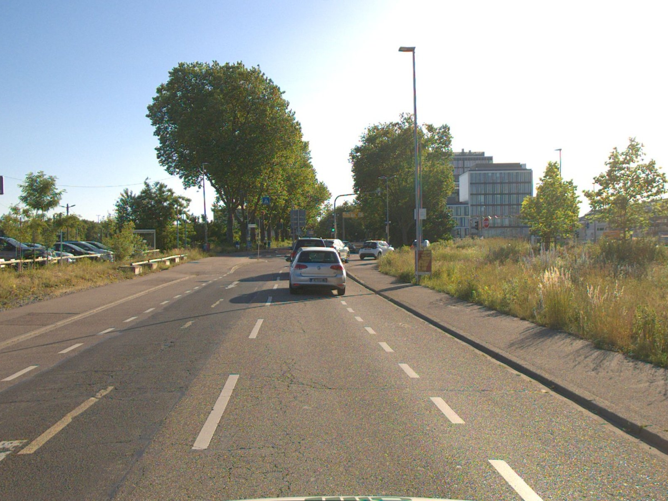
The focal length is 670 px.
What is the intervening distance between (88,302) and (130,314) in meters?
3.76

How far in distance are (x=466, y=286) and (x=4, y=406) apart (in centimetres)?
1401

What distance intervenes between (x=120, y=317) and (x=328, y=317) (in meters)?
5.28

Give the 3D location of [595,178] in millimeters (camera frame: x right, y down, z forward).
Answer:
(11607, -3022, 30102)

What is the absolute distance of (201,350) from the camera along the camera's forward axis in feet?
33.9

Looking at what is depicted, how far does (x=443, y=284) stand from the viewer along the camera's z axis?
23428mm

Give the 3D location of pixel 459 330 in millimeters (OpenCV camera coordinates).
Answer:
(2372, 1432, 12790)

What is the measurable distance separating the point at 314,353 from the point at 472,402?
3335 mm

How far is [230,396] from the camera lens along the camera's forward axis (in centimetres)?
703

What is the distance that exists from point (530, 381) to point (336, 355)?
2.80 m

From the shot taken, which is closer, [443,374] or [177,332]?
[443,374]

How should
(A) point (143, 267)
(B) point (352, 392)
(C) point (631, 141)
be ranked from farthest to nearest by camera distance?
(A) point (143, 267) → (C) point (631, 141) → (B) point (352, 392)

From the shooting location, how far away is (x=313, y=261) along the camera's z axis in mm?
20677

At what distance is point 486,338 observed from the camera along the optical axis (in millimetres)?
11485

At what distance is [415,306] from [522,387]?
963cm

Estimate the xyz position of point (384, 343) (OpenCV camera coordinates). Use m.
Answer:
(0.82, 1.45, 11.09)

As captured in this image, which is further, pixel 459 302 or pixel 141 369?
pixel 459 302

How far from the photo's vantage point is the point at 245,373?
8244mm

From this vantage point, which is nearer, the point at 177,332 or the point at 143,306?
the point at 177,332

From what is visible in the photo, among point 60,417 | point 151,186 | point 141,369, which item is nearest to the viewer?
point 60,417

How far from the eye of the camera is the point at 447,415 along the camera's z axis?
6.44 m

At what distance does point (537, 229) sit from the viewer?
3963 cm

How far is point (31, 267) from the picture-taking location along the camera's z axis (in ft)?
82.2
